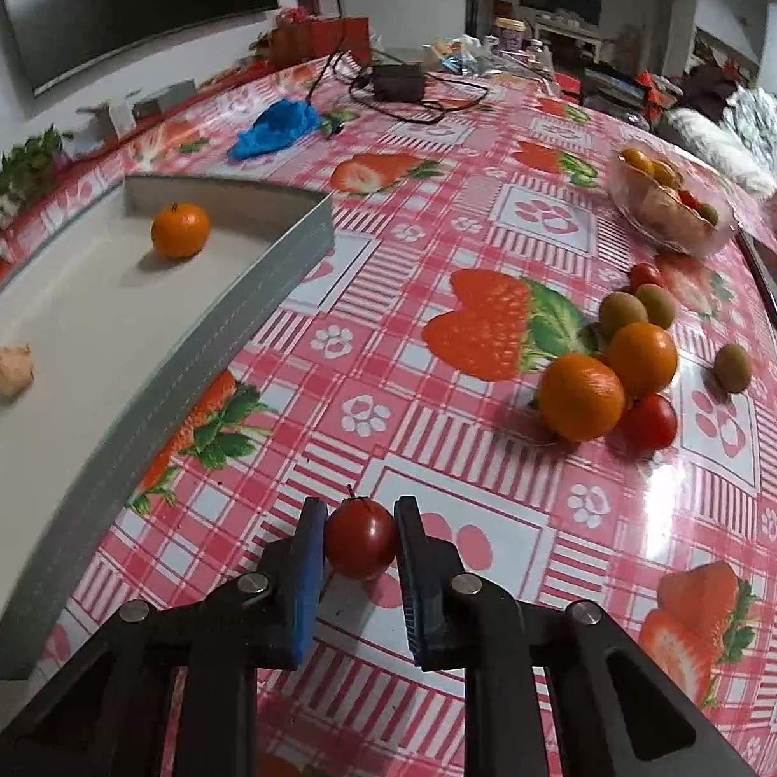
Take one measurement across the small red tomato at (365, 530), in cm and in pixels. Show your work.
True span ≈ 2.3 cm
Opposite edges: (338, 573), (382, 505)
Apparent span = √((382 - 338)² + (573 - 505)²) = 81 px
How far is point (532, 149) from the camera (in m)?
0.289
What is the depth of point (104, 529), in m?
0.128
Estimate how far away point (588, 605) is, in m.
0.065
